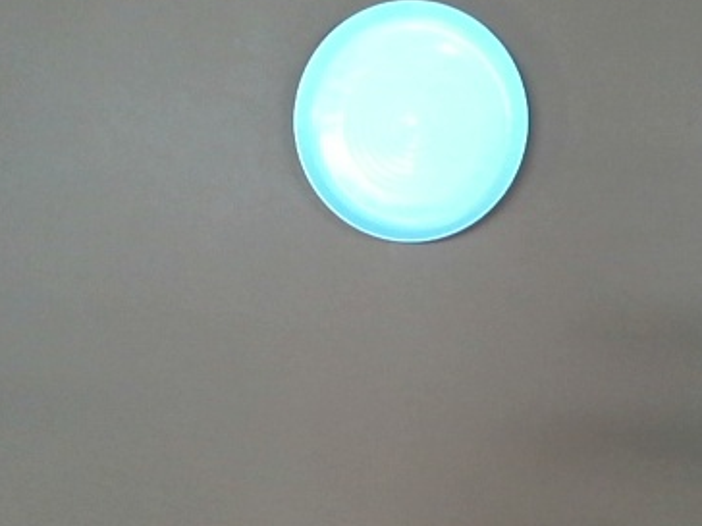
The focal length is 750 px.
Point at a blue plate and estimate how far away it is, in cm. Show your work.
Location: (411, 108)
Opposite edges: (410, 0), (410, 241)
Span in the image = 241 - 0 = 241 px
Real span: about 18.6 cm
Distance = focal length * real span / span in the image = 750 * 18.6 / 241 = 57.9 cm
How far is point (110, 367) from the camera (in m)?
0.652
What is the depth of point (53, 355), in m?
0.653
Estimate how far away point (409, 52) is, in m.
0.589
